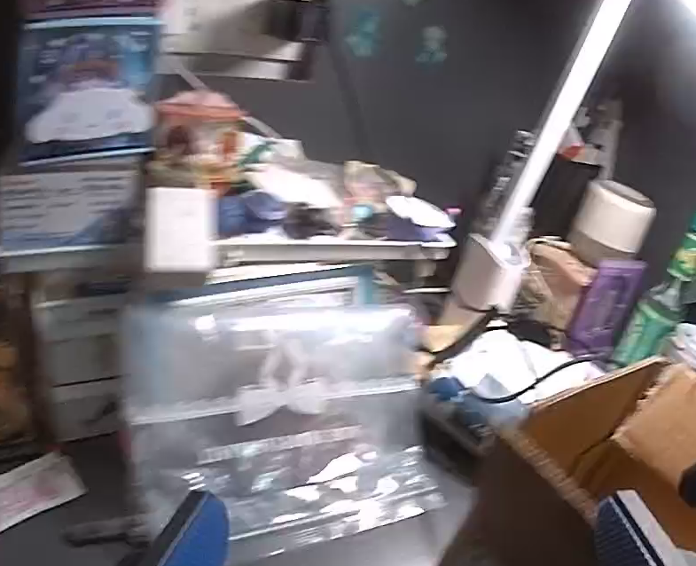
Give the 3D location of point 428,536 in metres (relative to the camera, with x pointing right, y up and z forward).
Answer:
(0.056, -0.184, 0.363)

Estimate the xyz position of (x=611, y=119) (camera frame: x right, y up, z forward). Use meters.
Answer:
(0.338, 0.225, 0.635)

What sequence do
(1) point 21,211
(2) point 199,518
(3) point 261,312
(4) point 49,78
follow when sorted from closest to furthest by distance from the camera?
(2) point 199,518, (4) point 49,78, (1) point 21,211, (3) point 261,312

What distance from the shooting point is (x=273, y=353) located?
0.365 metres

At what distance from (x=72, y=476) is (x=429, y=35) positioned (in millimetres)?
520

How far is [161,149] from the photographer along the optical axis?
362 mm

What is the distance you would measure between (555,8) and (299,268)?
0.462 meters

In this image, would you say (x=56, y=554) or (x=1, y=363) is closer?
(x=56, y=554)

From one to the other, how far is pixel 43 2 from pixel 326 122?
0.329 metres

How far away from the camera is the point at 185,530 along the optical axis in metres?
0.097

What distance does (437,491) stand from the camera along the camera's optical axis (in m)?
0.401

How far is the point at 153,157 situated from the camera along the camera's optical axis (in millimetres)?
344

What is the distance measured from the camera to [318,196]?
1.377 feet

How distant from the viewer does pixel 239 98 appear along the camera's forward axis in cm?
48.3

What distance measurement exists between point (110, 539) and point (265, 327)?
18.0cm

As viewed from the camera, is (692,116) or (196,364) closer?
(196,364)

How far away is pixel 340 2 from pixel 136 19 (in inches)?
9.72

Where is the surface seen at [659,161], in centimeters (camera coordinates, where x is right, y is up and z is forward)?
(39.0, 16.6, 60.3)

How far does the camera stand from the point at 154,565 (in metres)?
0.084

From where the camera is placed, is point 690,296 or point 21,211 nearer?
point 21,211

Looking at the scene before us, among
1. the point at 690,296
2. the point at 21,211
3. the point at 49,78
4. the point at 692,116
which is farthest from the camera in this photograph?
the point at 690,296

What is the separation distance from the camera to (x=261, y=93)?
1.609 ft

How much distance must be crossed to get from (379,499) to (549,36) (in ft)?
1.817
